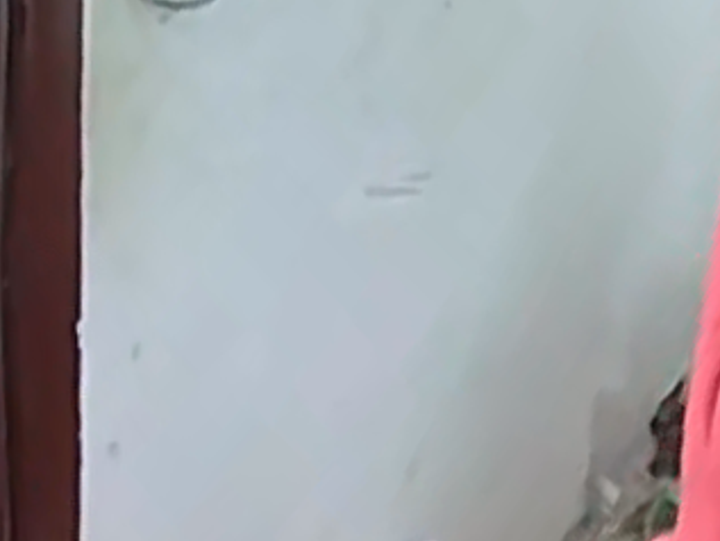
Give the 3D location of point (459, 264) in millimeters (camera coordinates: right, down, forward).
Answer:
(145, -8, 2035)

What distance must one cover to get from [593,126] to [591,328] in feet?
1.076

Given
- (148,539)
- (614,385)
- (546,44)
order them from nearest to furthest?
1. (148,539)
2. (546,44)
3. (614,385)

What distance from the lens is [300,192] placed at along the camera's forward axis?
5.785 ft

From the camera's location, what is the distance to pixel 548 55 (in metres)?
2.125

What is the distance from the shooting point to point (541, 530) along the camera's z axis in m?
2.248

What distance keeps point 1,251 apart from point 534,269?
922 mm

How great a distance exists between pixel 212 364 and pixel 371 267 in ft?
0.957

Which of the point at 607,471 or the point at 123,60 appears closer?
the point at 123,60

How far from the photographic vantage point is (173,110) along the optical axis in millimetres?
1590

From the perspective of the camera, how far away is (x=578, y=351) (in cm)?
226.9

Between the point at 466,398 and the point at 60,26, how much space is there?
881 millimetres

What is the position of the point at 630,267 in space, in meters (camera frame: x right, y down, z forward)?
(0.452, -0.006, 2.358)

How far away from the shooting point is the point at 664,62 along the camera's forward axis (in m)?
2.332

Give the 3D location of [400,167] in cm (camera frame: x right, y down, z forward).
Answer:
(5.6, -14.1, 189.9)

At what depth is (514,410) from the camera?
2154mm

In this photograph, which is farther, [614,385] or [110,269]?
[614,385]

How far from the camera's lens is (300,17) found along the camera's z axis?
66.54 inches

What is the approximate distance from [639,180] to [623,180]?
0.045 meters

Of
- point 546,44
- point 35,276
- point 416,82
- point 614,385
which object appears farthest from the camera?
point 614,385

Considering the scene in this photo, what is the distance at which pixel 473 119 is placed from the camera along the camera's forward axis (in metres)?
2.010

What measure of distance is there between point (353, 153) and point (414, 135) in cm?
13.2

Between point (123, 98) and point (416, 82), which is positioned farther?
point (416, 82)
